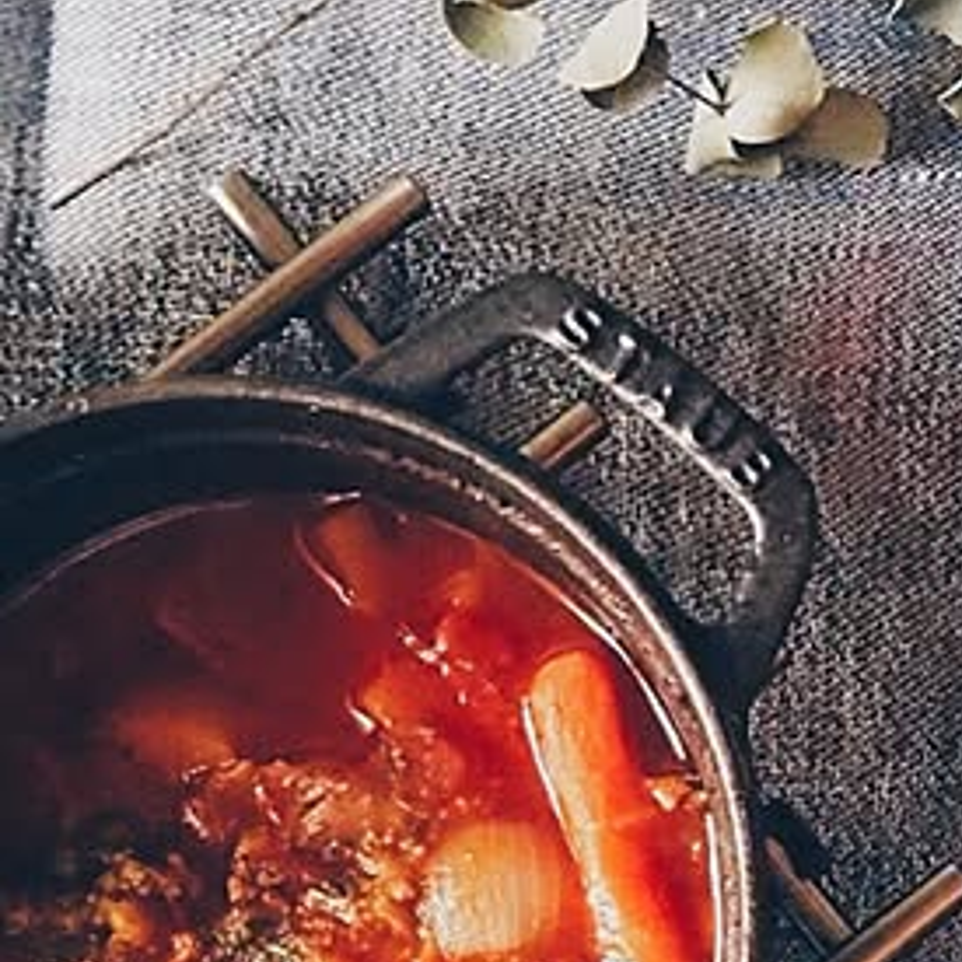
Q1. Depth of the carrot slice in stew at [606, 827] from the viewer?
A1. 60.5 cm

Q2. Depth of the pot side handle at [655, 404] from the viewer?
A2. 58.5 cm

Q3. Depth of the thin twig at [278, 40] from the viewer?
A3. 66.1 cm

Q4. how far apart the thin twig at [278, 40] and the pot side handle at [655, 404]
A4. 10.9 cm

